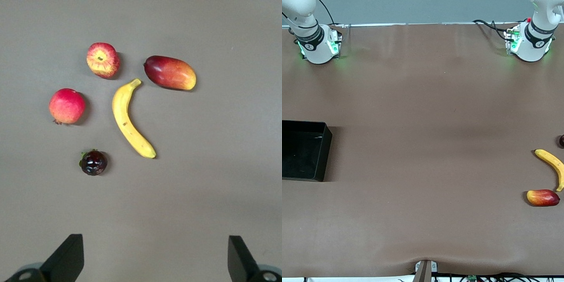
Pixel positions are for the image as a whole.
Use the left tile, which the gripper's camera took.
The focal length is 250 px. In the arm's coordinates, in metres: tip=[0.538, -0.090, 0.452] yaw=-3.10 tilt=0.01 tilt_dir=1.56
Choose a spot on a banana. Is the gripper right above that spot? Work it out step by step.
Banana: at (127, 122)
Spot straight below the gripper: (167, 162)
Gap right in the image ≈ -0.088 m
Gap up in the image ≈ 0.102 m
Image right, in the arm's axes = (cos(yaw), sin(yaw)) = (cos(-3.10), sin(-3.10)) = (-0.999, -0.042)
Image up, in the arm's axes = (-sin(yaw), cos(yaw)) = (0.042, -0.999)
Move = gap right × image right + gap up × image up = -0.088 × (-0.999, -0.042) + 0.102 × (0.042, -0.999) = (0.092, -0.098) m
New position = tip + move = (0.538, -0.090) + (0.092, -0.098) = (0.630, -0.188) m
Length of the move = √(0.092² + (-0.098)²) = 0.134 m
Lined up (within 0.02 m)? 0.134 ≥ 0.02, so no
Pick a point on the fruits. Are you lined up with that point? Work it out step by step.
Fruits: at (94, 163)
Spot straight below the gripper: (167, 162)
Gap right in the image ≈ -0.170 m
Gap up in the image ≈ 0.008 m
Image right, in the arm's axes = (cos(yaw), sin(yaw)) = (cos(-3.10), sin(-3.10)) = (-0.999, -0.042)
Image up, in the arm's axes = (-sin(yaw), cos(yaw)) = (0.042, -0.999)
Move = gap right × image right + gap up × image up = -0.170 × (-0.999, -0.042) + 0.008 × (0.042, -0.999) = (0.170, -0.001) m
New position = tip + move = (0.538, -0.090) + (0.170, -0.001) = (0.708, -0.091) m
Length of the move = √(0.170² + (-0.001)²) = 0.170 m
Lined up (within 0.02 m)? 0.170 ≥ 0.02, so no
